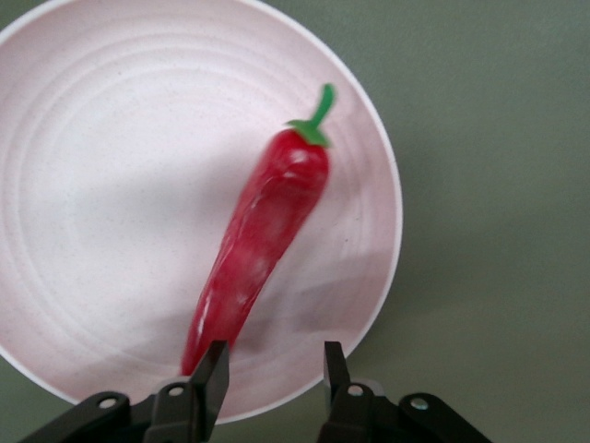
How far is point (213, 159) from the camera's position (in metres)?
0.167

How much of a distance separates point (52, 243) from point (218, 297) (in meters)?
0.082

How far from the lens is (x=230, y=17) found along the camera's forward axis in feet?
0.483

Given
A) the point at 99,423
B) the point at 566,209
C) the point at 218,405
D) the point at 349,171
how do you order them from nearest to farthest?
the point at 99,423, the point at 218,405, the point at 349,171, the point at 566,209

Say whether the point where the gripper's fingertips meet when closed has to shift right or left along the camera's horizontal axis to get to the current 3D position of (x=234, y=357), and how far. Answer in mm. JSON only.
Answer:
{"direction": "left", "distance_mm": 23}

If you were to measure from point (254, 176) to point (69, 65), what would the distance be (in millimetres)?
89

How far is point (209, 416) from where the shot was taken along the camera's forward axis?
131 millimetres

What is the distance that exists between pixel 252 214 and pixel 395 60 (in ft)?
0.336

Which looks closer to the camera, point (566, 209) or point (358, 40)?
point (358, 40)

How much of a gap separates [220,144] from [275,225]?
0.046m

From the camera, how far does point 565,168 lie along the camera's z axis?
19.1cm

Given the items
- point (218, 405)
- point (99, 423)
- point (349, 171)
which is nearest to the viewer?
point (99, 423)

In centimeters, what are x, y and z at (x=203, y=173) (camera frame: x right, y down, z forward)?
(-4.4, -2.5, 16.8)

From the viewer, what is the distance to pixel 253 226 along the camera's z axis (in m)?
0.159

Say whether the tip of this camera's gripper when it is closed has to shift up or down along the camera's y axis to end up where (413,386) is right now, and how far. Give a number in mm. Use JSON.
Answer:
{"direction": "down", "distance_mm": 32}

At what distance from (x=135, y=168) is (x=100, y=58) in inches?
1.87

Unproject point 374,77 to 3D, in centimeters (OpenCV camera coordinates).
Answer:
(3.7, -7.2, 17.3)

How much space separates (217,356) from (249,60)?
4.99 inches

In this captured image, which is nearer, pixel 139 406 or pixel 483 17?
pixel 139 406

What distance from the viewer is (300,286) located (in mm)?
183

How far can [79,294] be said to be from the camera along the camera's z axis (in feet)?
0.562

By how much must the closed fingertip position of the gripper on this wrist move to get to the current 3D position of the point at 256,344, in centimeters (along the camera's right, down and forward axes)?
(-1.1, 0.0, 2.2)

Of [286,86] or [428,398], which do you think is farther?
[286,86]

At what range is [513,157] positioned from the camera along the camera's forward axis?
0.614 ft

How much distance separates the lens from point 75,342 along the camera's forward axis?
172 millimetres

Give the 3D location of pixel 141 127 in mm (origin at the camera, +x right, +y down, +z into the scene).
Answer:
(-71, -44, 161)

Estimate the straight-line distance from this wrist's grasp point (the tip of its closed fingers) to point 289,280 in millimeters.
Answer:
40
